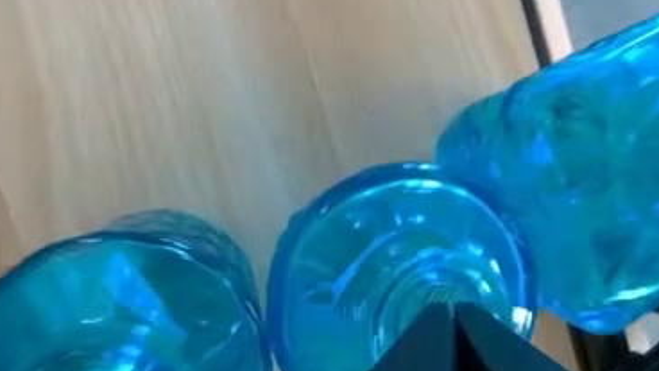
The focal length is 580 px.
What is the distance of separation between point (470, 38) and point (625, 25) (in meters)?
1.172

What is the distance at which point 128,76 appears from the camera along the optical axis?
206mm

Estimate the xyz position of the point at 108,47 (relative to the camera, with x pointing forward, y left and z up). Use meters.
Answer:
(0.206, 0.072, 0.045)

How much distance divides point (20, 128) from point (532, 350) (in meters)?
0.181

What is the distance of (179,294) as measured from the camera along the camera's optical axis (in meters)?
0.124

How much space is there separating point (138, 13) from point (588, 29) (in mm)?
1184

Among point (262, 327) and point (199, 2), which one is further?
point (199, 2)

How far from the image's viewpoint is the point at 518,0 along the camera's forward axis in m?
0.230

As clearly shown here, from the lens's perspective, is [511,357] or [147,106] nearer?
[511,357]

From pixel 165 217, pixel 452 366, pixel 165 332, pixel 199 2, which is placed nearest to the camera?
pixel 452 366

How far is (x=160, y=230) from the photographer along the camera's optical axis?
6.14 inches

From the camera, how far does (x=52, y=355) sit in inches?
4.47

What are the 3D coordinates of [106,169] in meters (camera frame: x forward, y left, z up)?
(0.206, 0.074, 0.005)

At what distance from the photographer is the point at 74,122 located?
20.4cm

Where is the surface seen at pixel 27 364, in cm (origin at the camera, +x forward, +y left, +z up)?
(11.4, 5.6, -3.4)

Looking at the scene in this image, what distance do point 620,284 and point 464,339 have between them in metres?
0.071

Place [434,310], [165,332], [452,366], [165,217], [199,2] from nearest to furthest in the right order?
1. [452,366]
2. [434,310]
3. [165,332]
4. [165,217]
5. [199,2]

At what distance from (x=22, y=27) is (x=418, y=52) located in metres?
0.133

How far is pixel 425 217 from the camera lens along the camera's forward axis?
5.15 inches

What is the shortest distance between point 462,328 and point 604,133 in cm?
6.7

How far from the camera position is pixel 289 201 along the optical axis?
0.708ft

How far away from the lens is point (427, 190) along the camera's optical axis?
0.132m

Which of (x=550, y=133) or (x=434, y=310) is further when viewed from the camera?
(x=550, y=133)
